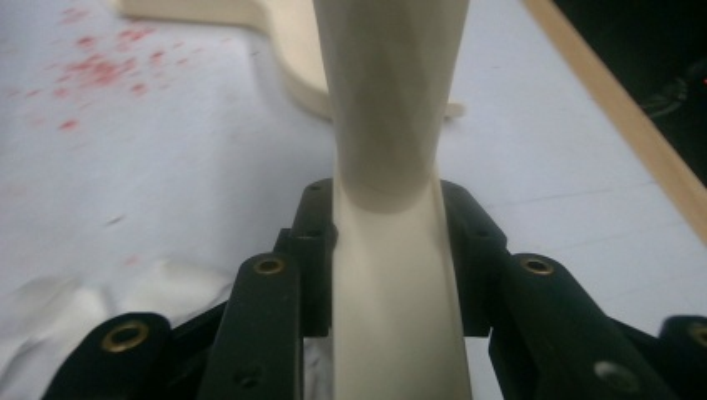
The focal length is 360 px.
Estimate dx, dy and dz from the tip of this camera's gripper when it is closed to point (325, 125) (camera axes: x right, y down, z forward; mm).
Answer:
(-23, -44, 73)

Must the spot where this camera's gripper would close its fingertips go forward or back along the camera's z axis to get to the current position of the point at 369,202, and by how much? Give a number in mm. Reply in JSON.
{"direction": "back", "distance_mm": 19}

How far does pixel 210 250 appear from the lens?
0.446 feet

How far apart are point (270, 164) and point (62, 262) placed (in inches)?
3.26

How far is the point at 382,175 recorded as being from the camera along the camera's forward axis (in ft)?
0.290

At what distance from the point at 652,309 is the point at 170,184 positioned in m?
0.243

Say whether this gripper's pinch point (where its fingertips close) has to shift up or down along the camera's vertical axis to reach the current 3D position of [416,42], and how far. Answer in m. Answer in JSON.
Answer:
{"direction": "up", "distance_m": 0.035}

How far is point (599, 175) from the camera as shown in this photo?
234 mm

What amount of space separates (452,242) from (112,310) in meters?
0.109

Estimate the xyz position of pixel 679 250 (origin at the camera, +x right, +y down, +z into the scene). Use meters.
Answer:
(0.199, 0.031, 0.220)

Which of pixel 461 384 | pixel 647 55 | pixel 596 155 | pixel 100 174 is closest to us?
pixel 461 384

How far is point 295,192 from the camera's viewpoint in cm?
16.0

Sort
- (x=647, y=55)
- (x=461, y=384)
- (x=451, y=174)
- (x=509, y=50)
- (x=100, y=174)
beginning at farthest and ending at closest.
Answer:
(x=647, y=55)
(x=509, y=50)
(x=451, y=174)
(x=100, y=174)
(x=461, y=384)

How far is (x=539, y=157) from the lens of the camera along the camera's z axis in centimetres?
22.5

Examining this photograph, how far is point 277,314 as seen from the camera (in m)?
0.060

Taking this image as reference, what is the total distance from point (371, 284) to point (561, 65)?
11.93 inches

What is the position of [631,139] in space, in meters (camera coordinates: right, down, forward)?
(0.217, -0.047, 0.280)

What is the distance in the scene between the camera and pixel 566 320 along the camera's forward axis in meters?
0.058

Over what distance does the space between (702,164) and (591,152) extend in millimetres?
1518

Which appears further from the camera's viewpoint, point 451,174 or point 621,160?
point 621,160

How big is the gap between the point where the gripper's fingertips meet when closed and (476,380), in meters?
0.074

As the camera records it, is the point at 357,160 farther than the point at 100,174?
No

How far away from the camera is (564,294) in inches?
2.53

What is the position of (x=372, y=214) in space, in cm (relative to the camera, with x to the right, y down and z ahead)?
(0.5, 0.4, 9.3)

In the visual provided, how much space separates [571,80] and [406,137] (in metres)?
0.277

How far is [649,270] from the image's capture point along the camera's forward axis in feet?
0.665

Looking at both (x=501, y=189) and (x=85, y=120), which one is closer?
(x=85, y=120)
